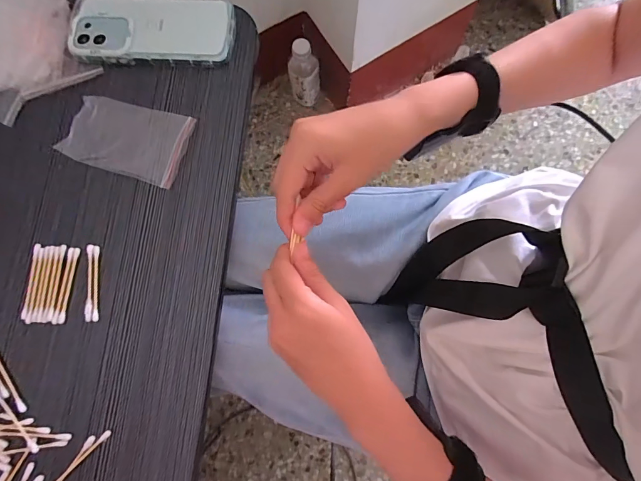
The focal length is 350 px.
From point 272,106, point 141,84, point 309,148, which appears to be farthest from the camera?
point 272,106

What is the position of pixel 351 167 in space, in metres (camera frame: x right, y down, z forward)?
(0.022, -0.052, 0.251)

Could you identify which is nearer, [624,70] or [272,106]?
[624,70]

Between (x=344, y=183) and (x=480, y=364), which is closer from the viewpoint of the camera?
(x=344, y=183)

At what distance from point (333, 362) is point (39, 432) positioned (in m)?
0.28

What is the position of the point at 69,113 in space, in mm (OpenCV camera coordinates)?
(-255, -129, 366)

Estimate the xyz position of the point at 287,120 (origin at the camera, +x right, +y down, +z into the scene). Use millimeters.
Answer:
(-83, -308, 912)

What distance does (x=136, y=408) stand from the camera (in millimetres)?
317

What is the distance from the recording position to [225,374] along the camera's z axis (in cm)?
35.5

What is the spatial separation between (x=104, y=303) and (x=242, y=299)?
0.13 m

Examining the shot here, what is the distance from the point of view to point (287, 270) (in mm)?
247

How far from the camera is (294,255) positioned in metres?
0.26

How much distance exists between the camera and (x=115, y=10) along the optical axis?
1.263 ft

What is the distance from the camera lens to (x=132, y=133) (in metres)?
0.36

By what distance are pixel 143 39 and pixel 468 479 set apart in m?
0.49

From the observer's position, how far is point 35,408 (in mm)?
315

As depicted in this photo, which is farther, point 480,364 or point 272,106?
point 272,106

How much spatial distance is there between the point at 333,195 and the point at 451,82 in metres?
0.12

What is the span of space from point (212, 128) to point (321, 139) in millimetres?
189

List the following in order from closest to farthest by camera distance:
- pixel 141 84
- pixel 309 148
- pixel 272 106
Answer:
pixel 309 148
pixel 141 84
pixel 272 106

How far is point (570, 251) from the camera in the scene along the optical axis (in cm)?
27.4

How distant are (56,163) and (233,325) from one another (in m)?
0.24

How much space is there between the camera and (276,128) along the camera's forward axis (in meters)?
0.90
